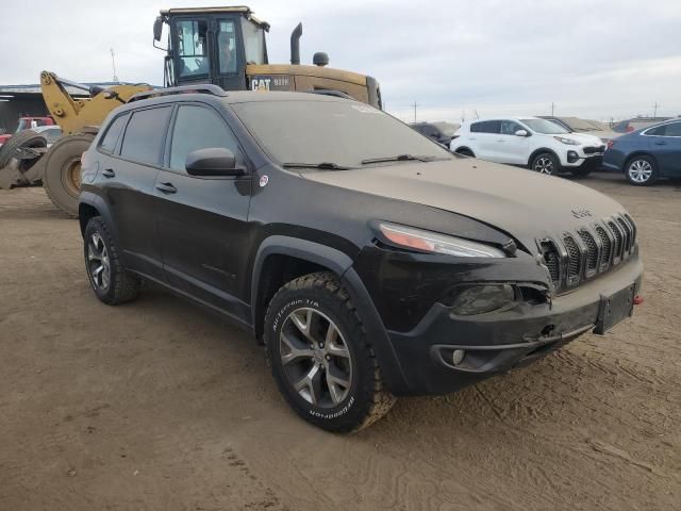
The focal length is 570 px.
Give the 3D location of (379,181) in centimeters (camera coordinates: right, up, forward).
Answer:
(21, 40, 307)

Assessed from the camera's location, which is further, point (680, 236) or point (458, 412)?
point (680, 236)

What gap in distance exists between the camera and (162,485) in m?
2.55

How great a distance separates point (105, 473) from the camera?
2.65 m

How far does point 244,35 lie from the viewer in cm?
977

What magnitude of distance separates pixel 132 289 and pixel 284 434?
8.31 ft

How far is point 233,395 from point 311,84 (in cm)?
752

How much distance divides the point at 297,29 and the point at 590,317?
31.1 feet

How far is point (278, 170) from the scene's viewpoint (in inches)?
124

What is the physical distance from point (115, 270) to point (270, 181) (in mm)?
2263

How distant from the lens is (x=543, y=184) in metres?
3.32

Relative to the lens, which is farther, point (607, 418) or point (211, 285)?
point (211, 285)

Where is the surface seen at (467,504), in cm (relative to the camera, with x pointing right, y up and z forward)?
(53, -104, 240)

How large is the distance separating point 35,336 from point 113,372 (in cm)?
102

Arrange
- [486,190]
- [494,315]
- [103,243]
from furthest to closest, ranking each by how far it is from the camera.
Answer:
[103,243] → [486,190] → [494,315]

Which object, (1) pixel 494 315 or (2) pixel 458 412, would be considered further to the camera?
(2) pixel 458 412

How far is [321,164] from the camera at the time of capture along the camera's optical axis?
3.31 m

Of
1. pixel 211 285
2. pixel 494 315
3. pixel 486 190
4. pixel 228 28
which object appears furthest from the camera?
pixel 228 28

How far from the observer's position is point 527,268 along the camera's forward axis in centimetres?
245

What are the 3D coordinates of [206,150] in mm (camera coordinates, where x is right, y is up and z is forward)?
(-743, 584, 3191)

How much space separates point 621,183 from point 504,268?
13047 millimetres

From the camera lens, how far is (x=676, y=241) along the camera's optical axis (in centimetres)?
734

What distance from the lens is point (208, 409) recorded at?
3.22 metres
